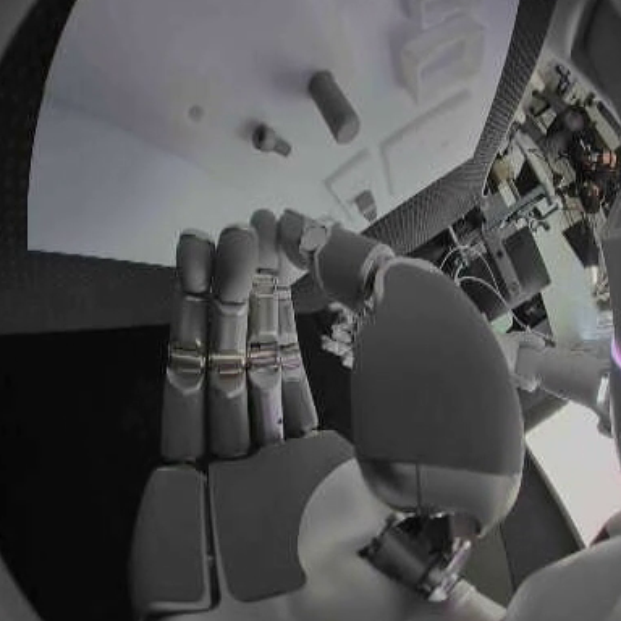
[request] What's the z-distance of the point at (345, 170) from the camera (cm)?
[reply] about 20 cm
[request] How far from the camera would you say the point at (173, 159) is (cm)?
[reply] about 11 cm
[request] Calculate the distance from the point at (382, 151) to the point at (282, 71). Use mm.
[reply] about 139 mm
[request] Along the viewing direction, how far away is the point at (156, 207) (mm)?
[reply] about 133 mm
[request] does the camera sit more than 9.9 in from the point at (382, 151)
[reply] no
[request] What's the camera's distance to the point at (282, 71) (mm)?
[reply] about 93 mm
